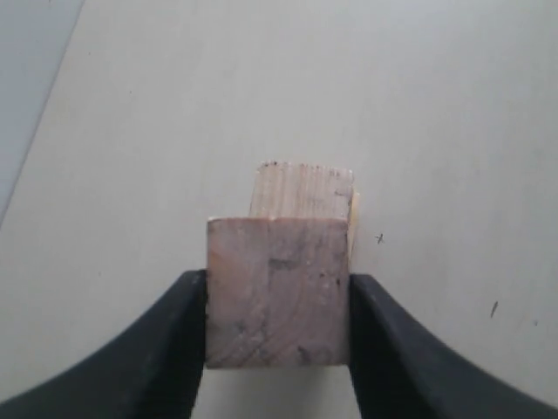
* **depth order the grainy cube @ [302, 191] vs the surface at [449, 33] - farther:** the surface at [449, 33]
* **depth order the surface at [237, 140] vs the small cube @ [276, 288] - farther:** the surface at [237, 140]
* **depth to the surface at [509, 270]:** 36.1 centimetres
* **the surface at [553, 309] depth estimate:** 34.9 centimetres
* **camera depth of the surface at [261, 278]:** 11.2 centimetres
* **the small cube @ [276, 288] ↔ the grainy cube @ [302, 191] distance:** 7.1 centimetres
